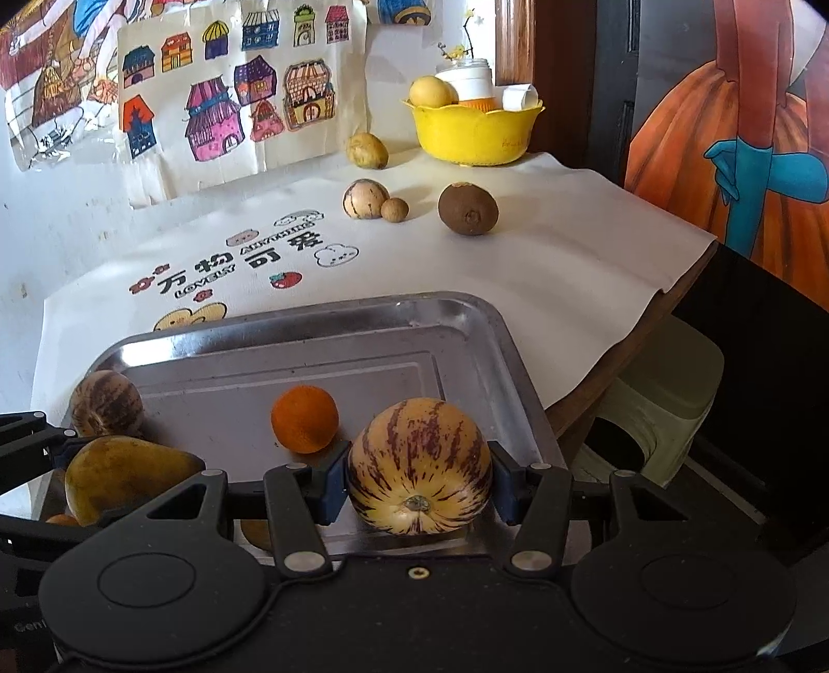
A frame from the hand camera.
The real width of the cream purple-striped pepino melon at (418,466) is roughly 4.4 centimeters.
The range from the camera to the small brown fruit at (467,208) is 33.3 centimeters.
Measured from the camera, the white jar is 43.6 centimeters away.
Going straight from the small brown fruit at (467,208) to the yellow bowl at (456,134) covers 22.1 centimeters.
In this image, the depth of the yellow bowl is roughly 47.1 centimeters.
